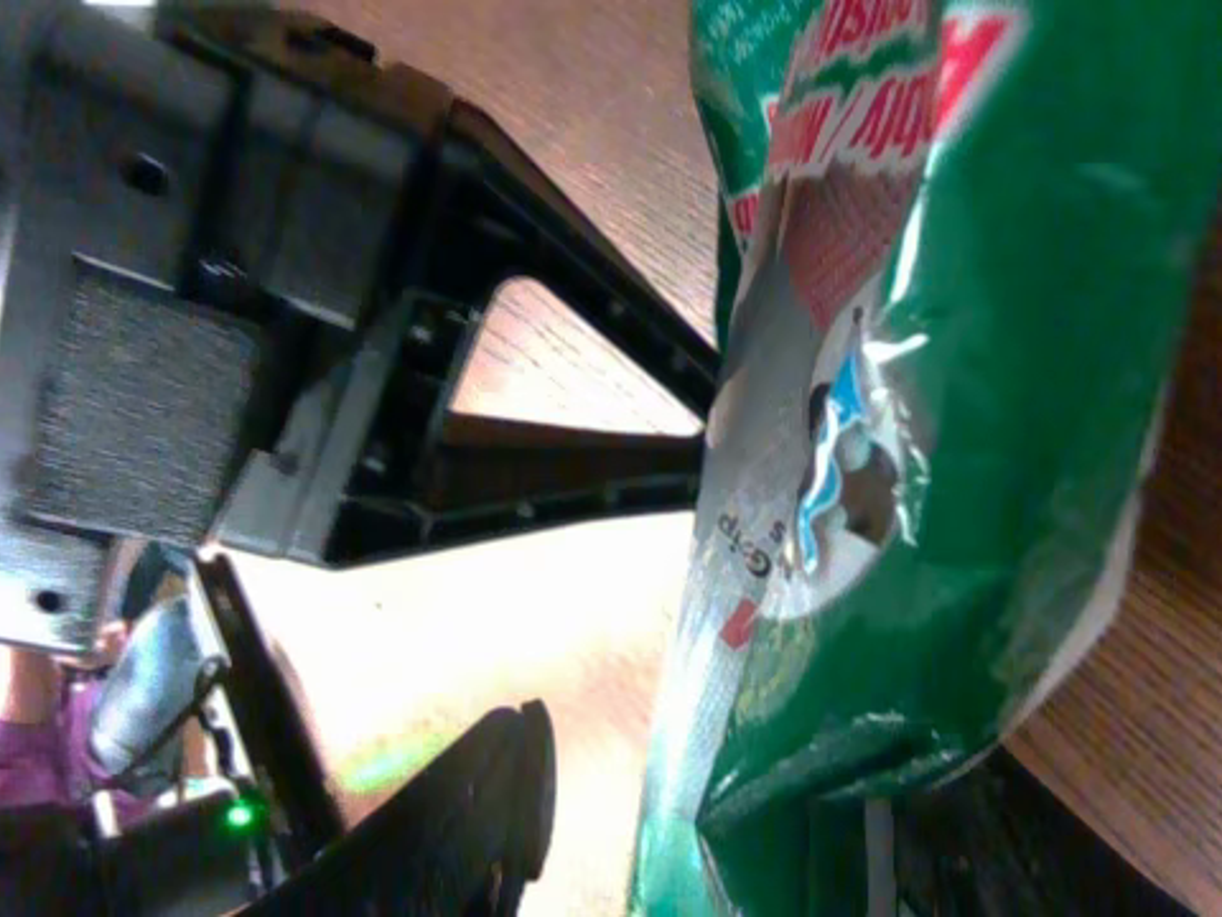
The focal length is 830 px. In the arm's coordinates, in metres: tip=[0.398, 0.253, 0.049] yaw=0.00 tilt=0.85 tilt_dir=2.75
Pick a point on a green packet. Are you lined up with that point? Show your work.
Green packet: pixel (973, 149)
Spot straight below the gripper: (974, 639)
Gap right in the image ≈ 0.035 m
Gap up in the image ≈ 0.060 m
Image right, in the arm's axes = (cos(yaw), sin(yaw)) = (cos(0.00), sin(0.00)) = (1.000, 0.000)
Image up, in the arm's axes = (-sin(yaw), cos(yaw)) = (0.000, 1.000)
Move = gap right × image right + gap up × image up = 0.035 × (1.000, 0.000) + 0.060 × (0.000, 1.000) = (0.035, 0.060) m
Target = tip + move = (0.398, 0.253) + (0.035, 0.060) = (0.433, 0.313) m
Distance to move = √(0.035² + 0.060²) = 0.069 m
Lined up (within 0.02 m)? 0.069 ≥ 0.02, so no
